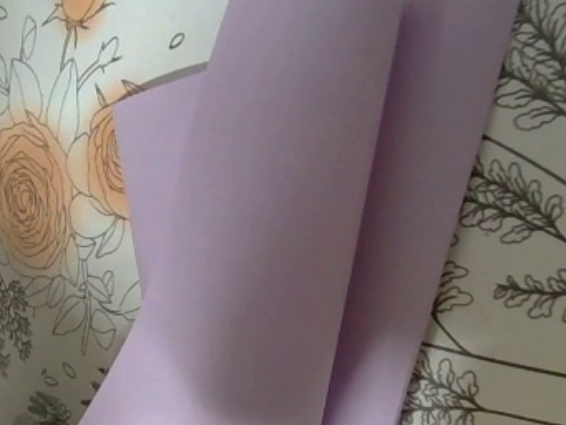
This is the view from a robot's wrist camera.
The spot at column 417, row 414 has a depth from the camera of 11cm.
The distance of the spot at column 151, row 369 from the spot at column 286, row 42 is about 6cm.
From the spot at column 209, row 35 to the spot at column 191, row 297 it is 5cm.
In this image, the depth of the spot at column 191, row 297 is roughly 11cm.
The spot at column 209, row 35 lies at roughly 12cm from the camera.
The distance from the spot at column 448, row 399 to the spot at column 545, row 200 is 3cm.
